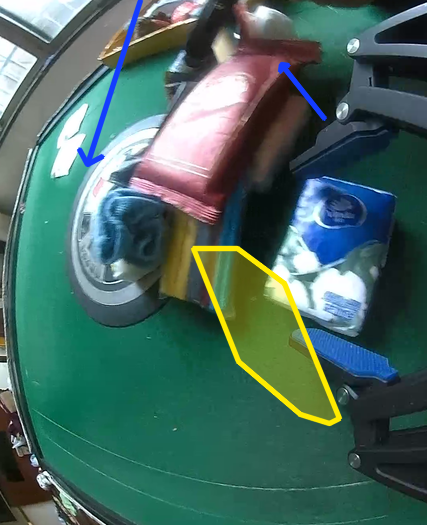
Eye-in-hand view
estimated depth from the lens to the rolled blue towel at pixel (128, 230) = 0.132 meters
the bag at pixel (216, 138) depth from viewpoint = 0.119 meters
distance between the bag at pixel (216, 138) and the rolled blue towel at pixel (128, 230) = 0.069 meters
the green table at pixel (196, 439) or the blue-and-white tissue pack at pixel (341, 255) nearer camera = the blue-and-white tissue pack
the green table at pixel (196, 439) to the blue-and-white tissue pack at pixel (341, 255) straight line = 0.155 meters
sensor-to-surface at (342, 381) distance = 0.071 meters
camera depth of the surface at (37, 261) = 0.328 meters
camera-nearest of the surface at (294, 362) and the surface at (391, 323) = the surface at (391, 323)
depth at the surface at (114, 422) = 0.188 meters
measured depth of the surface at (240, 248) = 0.155 meters
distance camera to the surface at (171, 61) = 0.250 meters
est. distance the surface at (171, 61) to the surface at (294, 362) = 0.367 meters
